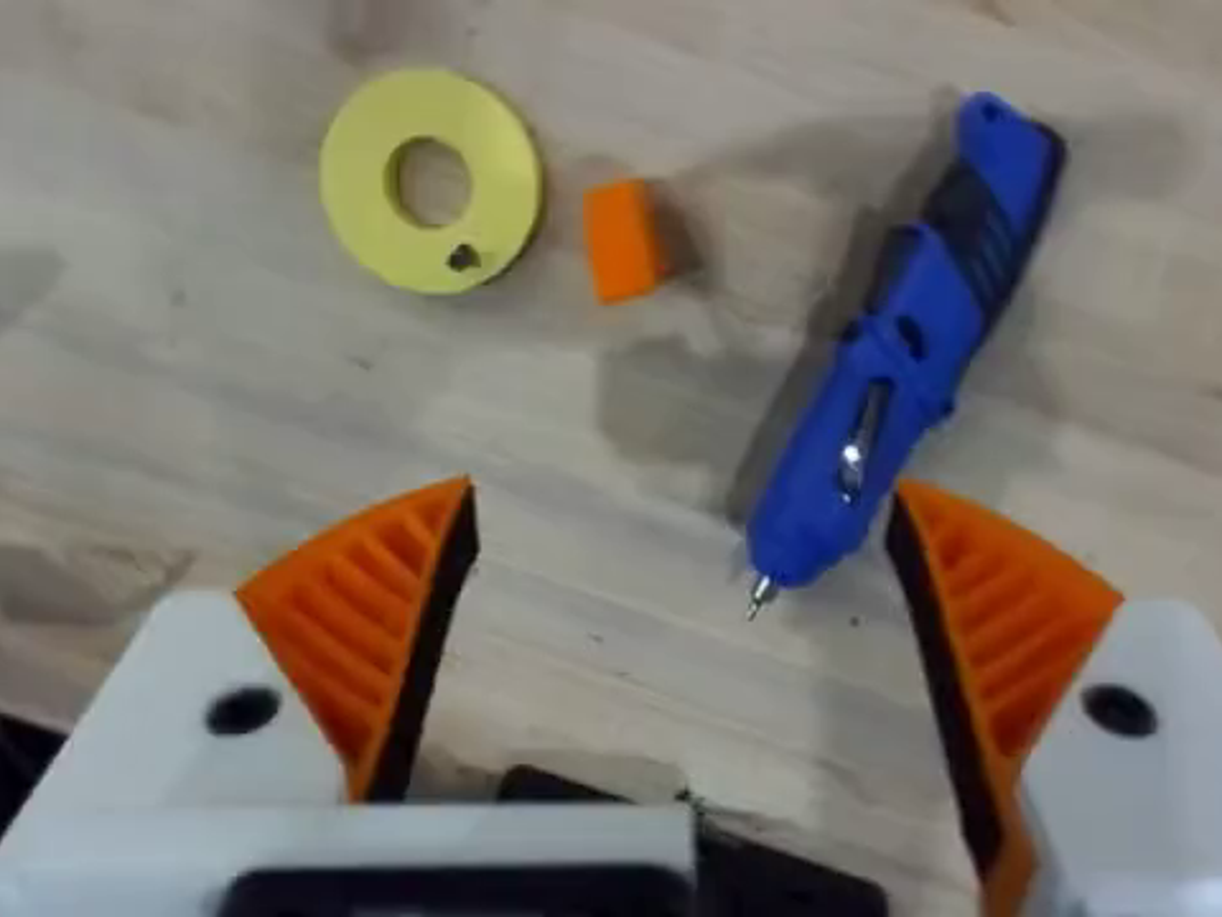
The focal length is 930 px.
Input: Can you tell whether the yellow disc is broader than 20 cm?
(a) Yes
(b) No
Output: b
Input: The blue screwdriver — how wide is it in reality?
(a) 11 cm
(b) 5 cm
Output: b
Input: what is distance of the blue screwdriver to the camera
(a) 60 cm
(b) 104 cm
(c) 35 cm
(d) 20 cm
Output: c
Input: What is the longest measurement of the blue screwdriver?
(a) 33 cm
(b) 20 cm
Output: b
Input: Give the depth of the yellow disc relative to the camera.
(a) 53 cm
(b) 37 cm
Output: b
